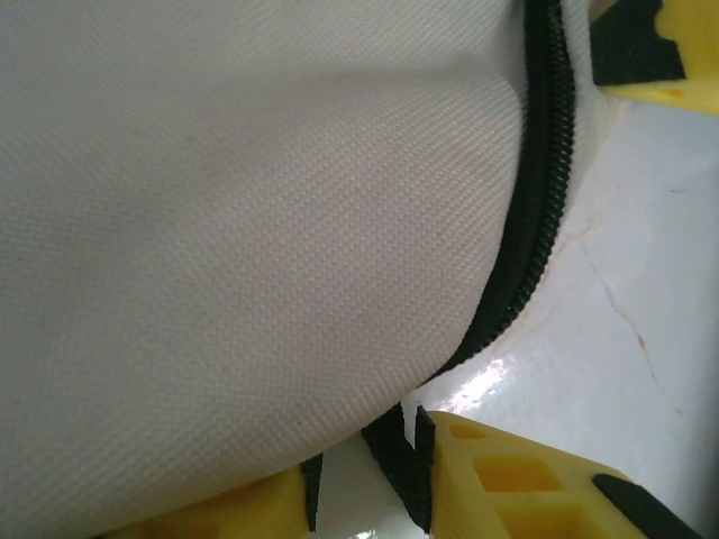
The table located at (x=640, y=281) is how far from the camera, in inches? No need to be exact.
Somewhere near 5 in.
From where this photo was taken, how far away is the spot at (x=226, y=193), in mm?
Somewhere near 64 mm.
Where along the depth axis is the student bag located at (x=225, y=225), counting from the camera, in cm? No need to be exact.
I'd say 6 cm.
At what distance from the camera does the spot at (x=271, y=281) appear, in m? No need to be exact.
Estimated at 0.06 m.
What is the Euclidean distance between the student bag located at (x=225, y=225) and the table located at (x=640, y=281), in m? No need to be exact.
They're about 0.11 m apart.
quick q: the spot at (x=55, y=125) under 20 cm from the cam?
yep
